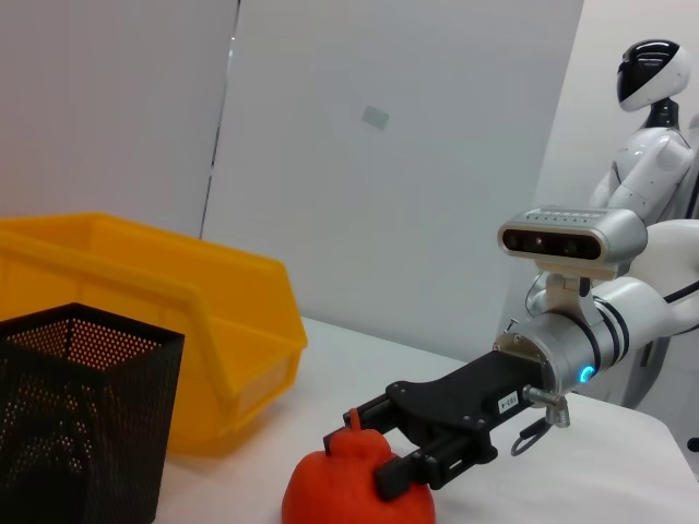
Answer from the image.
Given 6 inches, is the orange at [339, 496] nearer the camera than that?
No.

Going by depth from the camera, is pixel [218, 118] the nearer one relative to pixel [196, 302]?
No.

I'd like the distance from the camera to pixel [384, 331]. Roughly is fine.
33 inches.

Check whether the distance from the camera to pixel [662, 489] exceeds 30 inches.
No.

